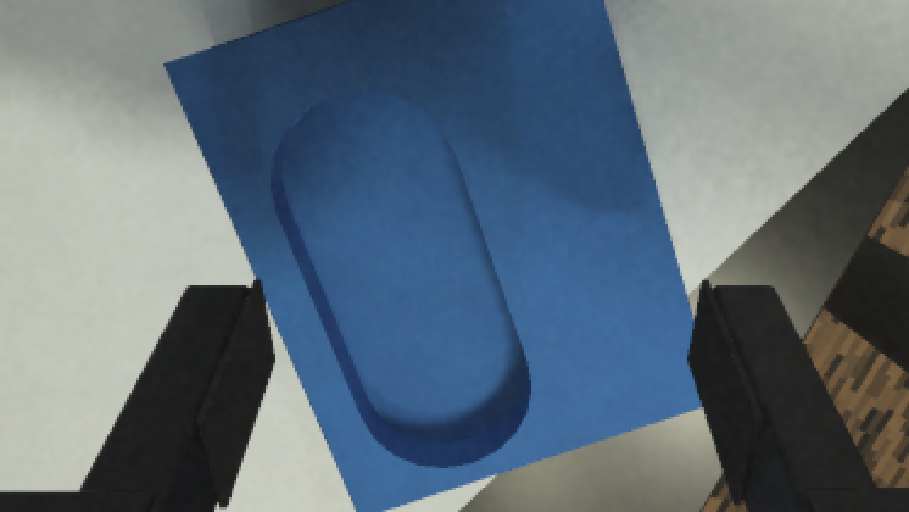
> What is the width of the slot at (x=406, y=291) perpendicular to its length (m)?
0.042
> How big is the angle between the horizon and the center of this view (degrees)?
73
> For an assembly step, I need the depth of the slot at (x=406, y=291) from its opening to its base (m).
0.012
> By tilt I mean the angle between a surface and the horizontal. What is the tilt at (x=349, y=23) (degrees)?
0
